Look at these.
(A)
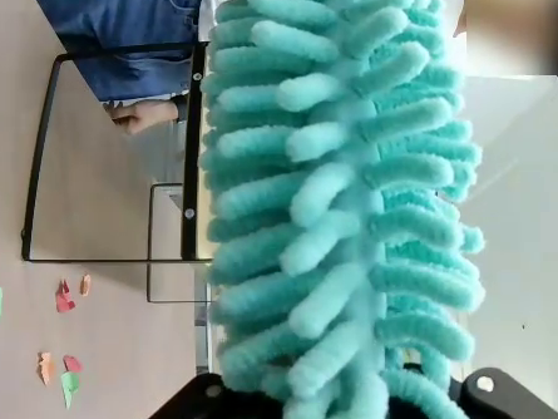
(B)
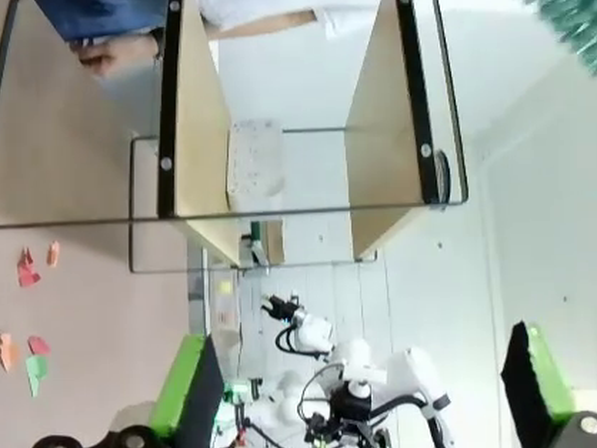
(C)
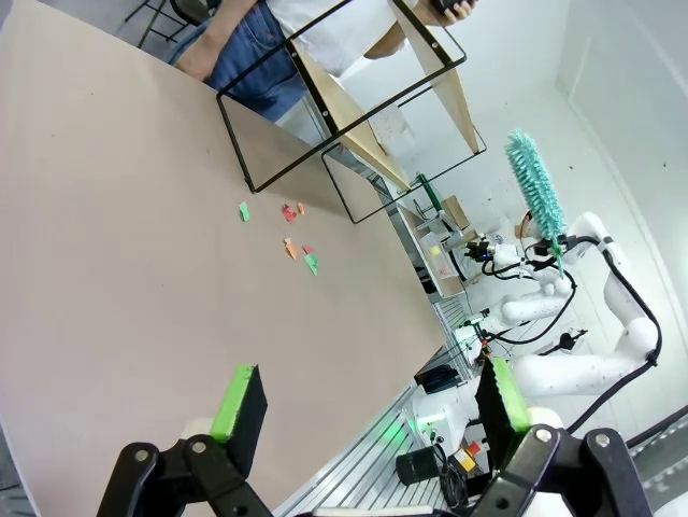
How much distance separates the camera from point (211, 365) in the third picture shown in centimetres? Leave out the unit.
33.8

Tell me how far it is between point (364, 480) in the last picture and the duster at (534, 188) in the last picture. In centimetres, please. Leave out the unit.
73.5

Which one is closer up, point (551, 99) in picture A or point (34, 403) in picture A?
point (34, 403) in picture A

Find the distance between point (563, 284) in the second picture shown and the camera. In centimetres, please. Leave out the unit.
278.5

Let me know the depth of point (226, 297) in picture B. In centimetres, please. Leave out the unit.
219.2

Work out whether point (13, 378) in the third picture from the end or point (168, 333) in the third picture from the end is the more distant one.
point (168, 333) in the third picture from the end

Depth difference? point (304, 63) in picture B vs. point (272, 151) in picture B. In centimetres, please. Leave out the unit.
175.9

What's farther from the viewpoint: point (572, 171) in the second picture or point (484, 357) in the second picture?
point (484, 357) in the second picture

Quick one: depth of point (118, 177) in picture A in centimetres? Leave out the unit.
61.9

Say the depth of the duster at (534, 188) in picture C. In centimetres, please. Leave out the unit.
81.8

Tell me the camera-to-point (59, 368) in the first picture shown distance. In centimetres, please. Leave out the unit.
40.2

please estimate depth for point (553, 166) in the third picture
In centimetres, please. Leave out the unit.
338.7

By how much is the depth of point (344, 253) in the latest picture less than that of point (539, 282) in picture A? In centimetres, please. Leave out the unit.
168.7

